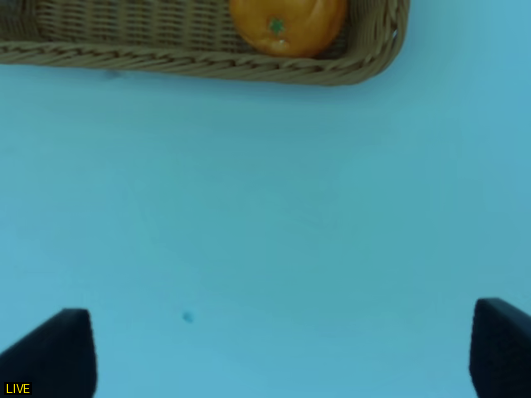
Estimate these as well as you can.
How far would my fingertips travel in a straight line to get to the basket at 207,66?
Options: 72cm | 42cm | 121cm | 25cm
25cm
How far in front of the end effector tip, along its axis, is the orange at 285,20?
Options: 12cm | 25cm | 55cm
25cm
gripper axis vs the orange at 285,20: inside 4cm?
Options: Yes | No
No
